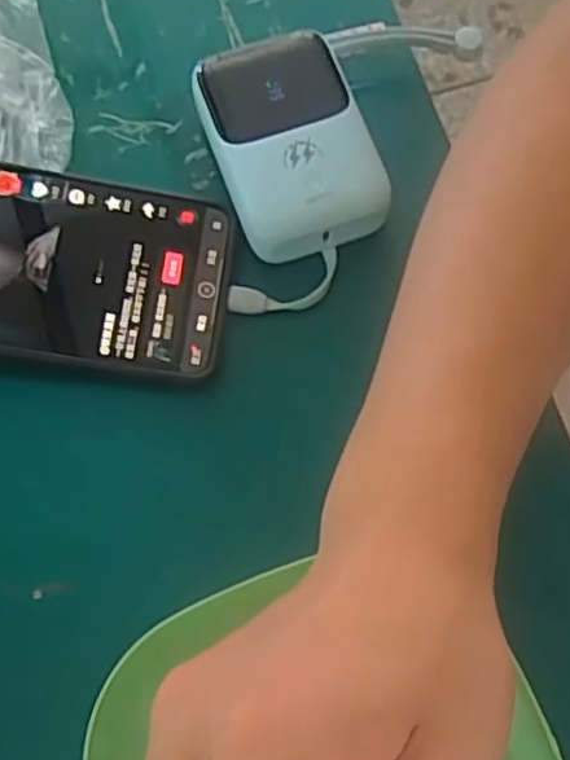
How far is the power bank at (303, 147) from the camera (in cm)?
30.4
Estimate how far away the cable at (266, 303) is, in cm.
29.9
